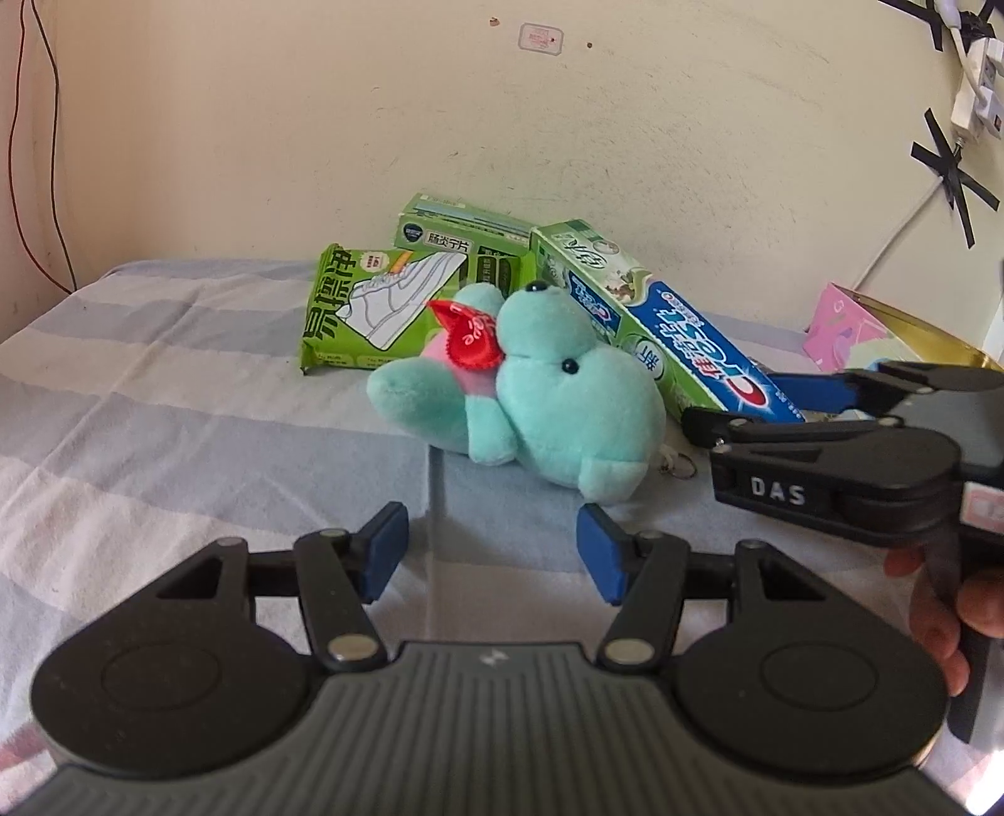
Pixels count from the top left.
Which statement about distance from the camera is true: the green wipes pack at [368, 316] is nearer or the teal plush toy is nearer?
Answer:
the teal plush toy is nearer
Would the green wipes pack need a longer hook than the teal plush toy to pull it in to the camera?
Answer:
yes
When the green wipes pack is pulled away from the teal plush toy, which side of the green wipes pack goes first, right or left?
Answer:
left
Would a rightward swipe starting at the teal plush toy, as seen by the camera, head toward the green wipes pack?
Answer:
no
